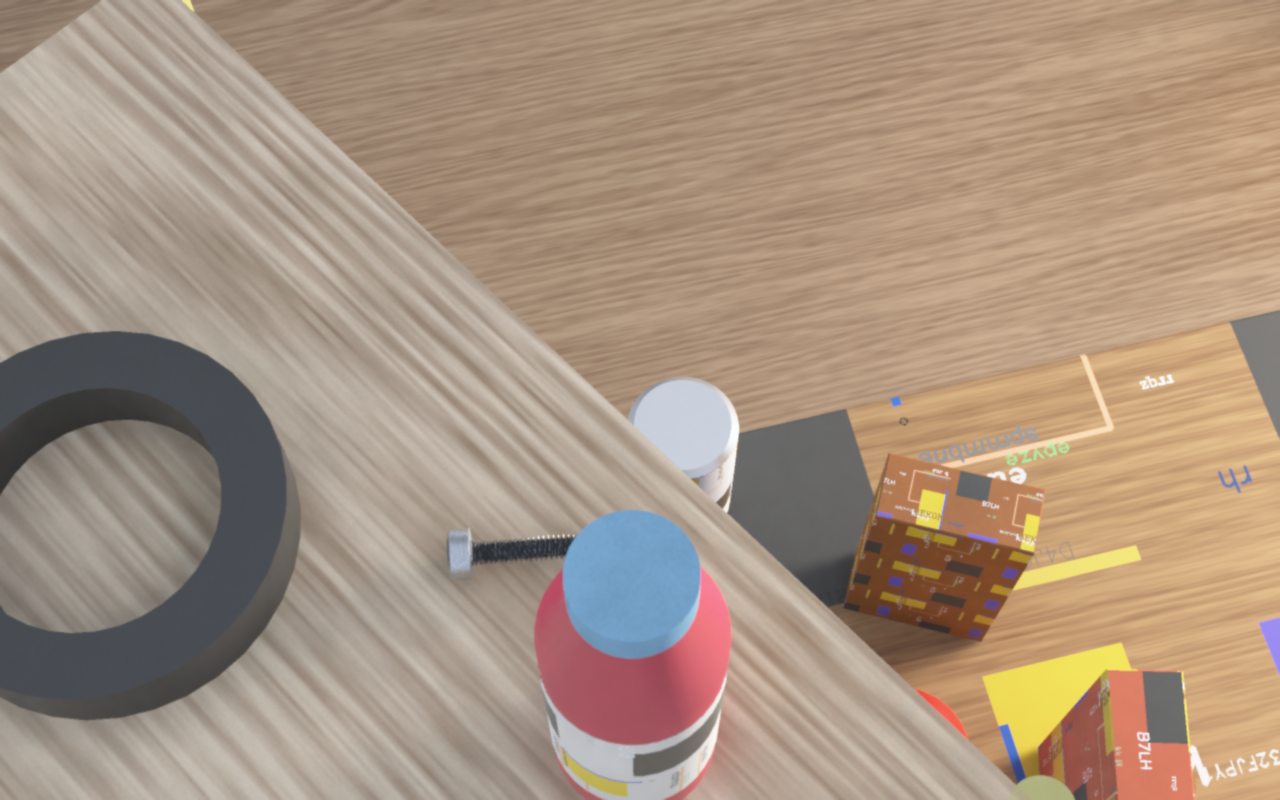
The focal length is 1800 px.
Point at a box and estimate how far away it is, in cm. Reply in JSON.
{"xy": [943, 547], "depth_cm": 100.4}
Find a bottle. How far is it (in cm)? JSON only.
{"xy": [633, 660], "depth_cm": 39.9}
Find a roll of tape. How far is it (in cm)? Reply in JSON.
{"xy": [234, 558], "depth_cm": 51.6}
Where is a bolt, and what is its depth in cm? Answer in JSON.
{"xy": [496, 551], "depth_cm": 53.2}
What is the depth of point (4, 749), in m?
0.52
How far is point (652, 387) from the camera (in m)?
1.07
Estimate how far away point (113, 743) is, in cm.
51.9
